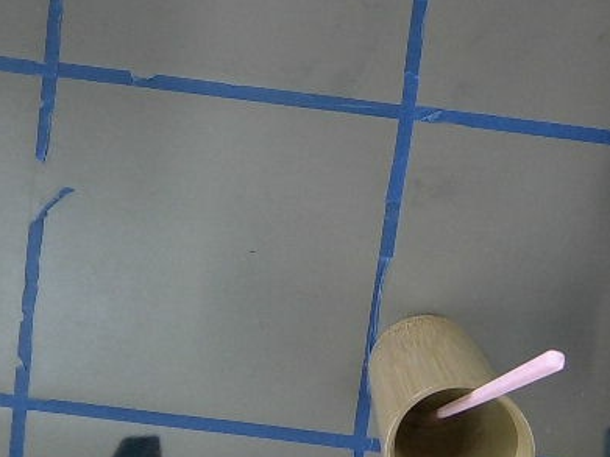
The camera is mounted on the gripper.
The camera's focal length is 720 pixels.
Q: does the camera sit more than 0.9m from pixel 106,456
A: no
